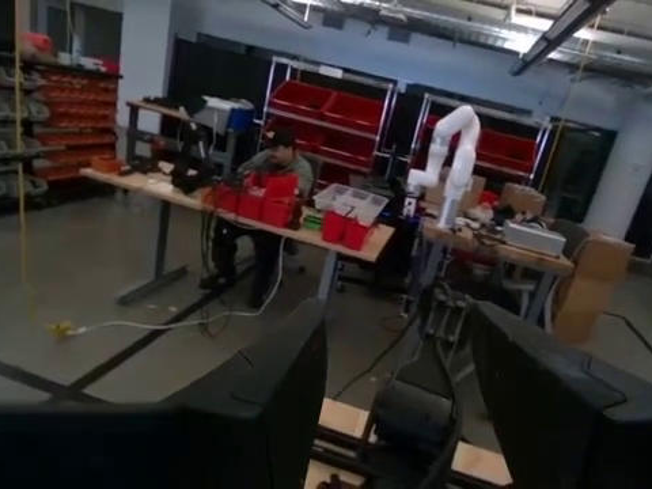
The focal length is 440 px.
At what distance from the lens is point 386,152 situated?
491.1 centimetres

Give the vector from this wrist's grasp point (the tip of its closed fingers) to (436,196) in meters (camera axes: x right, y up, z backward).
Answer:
(0.594, 0.286, -2.281)

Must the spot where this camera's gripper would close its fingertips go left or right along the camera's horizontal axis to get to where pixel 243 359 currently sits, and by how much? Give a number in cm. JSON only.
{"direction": "left", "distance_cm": 3.4}

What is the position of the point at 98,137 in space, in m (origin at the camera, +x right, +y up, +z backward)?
(-2.560, 1.208, -5.227)

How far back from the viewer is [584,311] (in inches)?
138.07

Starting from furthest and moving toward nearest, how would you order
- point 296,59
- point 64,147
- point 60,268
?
point 296,59 > point 64,147 > point 60,268

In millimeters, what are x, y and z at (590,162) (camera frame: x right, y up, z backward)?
(3130, 976, -4927)

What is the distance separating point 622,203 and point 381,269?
319.2 centimetres

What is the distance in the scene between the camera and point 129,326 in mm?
2773

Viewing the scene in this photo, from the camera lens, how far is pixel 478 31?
4.83 m

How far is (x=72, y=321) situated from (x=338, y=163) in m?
2.98

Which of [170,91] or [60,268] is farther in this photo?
[170,91]

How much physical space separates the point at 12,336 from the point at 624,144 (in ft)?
19.15

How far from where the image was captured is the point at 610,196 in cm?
487.5

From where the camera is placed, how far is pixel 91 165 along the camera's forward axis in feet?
9.68

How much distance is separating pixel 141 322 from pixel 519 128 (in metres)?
4.42

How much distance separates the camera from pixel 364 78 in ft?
17.16

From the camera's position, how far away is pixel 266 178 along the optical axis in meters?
2.59

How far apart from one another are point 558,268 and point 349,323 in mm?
1584

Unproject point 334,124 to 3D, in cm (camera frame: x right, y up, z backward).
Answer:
(11.3, 137.3, -505.5)

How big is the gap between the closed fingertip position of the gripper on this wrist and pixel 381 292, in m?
3.96

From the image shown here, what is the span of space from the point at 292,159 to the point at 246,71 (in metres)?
2.93

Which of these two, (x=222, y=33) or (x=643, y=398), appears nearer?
(x=643, y=398)

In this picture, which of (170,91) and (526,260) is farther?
(170,91)

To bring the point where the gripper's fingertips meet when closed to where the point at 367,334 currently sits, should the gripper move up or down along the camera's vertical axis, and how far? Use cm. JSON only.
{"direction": "down", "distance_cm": 64.0}

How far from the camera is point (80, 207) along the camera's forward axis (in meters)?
4.62

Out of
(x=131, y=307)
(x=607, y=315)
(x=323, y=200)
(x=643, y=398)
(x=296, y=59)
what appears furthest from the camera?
(x=296, y=59)
